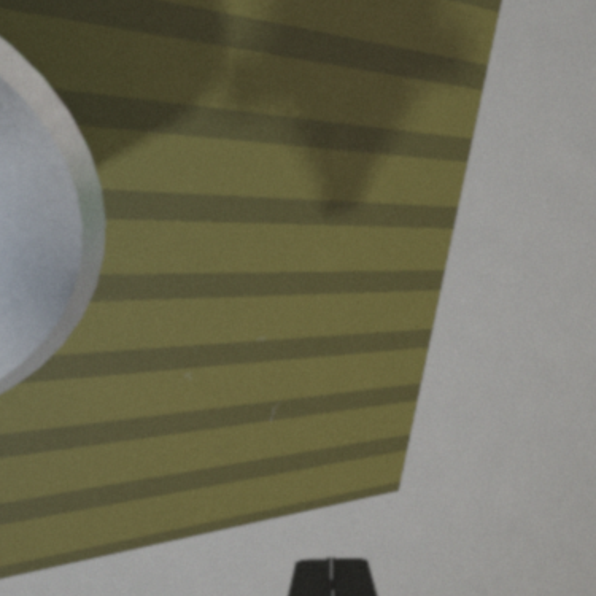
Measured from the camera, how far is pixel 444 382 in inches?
58.04

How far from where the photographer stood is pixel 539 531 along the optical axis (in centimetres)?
190.0

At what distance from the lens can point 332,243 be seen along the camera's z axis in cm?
26.0

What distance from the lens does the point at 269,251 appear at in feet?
0.816

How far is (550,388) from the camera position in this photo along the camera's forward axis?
5.454ft

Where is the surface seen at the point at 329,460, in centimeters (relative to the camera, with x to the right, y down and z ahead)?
(1.6, 8.2, 30.2)

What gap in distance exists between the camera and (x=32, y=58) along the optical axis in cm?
19.4

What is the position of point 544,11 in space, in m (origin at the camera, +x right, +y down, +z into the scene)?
(0.499, -0.577, 1.226)

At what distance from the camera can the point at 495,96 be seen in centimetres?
124.6

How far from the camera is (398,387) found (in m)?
0.305

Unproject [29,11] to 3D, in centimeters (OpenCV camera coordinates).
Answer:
(-8.0, -8.5, 18.9)

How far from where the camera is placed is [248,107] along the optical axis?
22.5 centimetres
